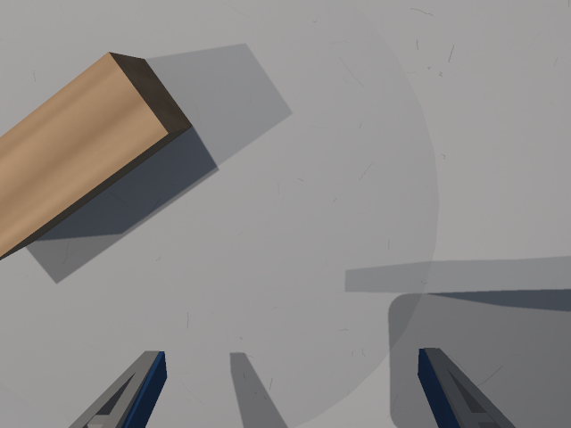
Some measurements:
Point column 140, row 316 farther than the block near column 81, row 145 by?
Answer:
~0.034 meters
How far is the block near column 81, row 145 to the plate near column 304, row 213?
Answer:
~0.055 meters
Can you tell how far the plate near column 304, row 213 is from the camera?
Answer:
~0.127 meters
What's the z-distance of point column 190, row 135 from the camera?
Answer:
~0.123 meters
Please report the distance between the lens and point column 300, row 273.
Answer:
~0.131 meters
Find the depth of point column 34, row 243.
Answer:
~0.132 meters
